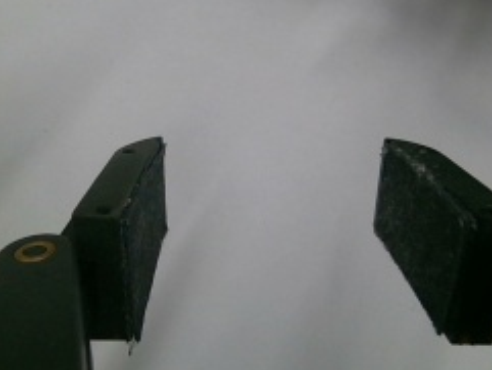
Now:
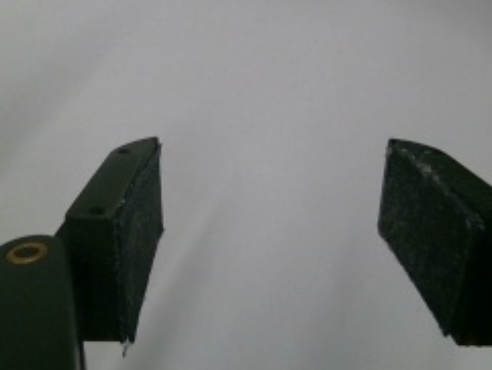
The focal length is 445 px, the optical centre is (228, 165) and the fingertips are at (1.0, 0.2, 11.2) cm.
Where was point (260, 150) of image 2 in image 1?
[265, 157]
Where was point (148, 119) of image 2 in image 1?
[154, 125]
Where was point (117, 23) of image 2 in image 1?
[124, 26]
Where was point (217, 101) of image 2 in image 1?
[223, 105]
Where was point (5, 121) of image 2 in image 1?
[9, 129]
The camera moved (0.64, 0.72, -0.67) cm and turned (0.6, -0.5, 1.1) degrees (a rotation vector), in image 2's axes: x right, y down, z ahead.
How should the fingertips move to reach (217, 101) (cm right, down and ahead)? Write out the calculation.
In image 1: (223, 105)
Lens distortion: small
Without the rotation = (223, 105) rotated by (-0.6, 0.5, -1.1) degrees = (226, 110)
Disparity in x = 226 - 217 = 9 px, too small to triangulate
Depth by eye ≈ 20.0 cm
Right of the camera = (x - centre x) · depth / focal length = (217 - 228) · 20.0 / 445 = -0.5 cm
Down from the camera = (y - centre y) · depth / focal length = (101 - 165) · 20.0 / 445 = -2.9 cm
Offset = (right, down, depth) - fingertips = (-0.5, -2.9, 20.0) - (1.0, 0.2, 11.2) = (-1.5, -3.1, 8.8) cm
Between the fingers? no
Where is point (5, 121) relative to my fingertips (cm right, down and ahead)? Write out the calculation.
In image 1: (9, 129)
Lens distortion: small
Without the rotation = (9, 129) rotated by (-0.6, 0.5, -1.1) degrees = (13, 138)
Disparity in y = 138 - 121 = 17 px
Pixels from centre = 138 - 165 = -27 px
Depth = (focal length · move down - pixels from centre · move ahead) / disparity = (445 · 0.72 - (-27) · (-0.67)) / 17 = (320.4 - 18.09) / 17 = 302.31 / 17 = 17.8 cm
Right of the camera = (x - centre x) · depth / focal length = (5 - 228) · 17.8 / 445 = -8.9 cm
Down from the camera = (y - centre y) · depth / focal length = (121 - 165) · 17.8 / 445 = -1.8 cm
Offset = (right, down, depth) - fingertips = (-8.9, -1.8, 17.8) - (1.0, 0.2, 11.2) = (-9.9, -2.0, 6.6) cm
Between the fingers? no
